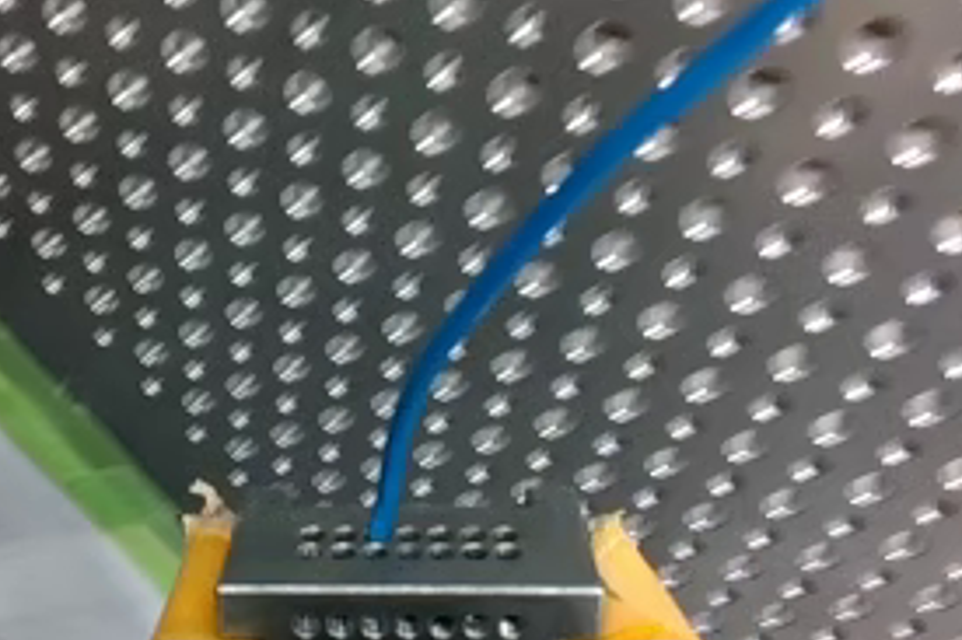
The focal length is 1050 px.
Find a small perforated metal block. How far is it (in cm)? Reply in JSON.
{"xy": [463, 596], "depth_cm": 10.8}
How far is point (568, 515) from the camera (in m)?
0.12
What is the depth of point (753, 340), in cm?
22.4
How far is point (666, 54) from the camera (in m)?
0.19
